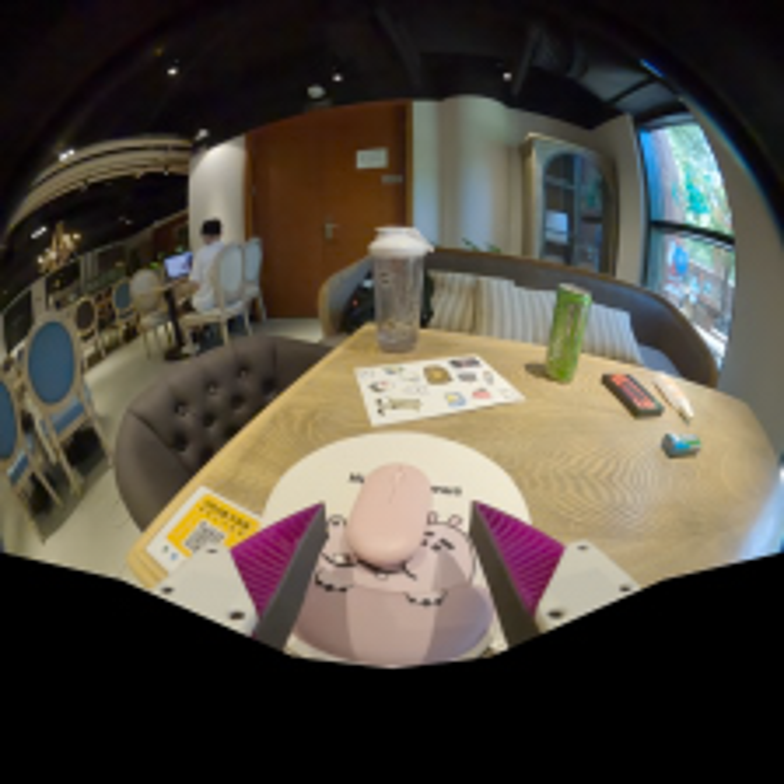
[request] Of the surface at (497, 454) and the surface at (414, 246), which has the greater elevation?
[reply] surface at (414, 246)
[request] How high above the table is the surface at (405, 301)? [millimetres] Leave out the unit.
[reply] 96
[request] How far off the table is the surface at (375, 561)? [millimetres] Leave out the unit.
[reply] 17
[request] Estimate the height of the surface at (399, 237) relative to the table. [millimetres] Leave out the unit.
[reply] 203
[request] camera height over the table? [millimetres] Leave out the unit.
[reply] 213
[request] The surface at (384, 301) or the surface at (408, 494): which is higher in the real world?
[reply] surface at (384, 301)
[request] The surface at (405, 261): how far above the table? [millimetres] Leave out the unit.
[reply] 164
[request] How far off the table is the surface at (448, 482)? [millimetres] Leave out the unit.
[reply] 0
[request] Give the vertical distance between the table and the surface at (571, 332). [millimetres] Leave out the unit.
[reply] 87
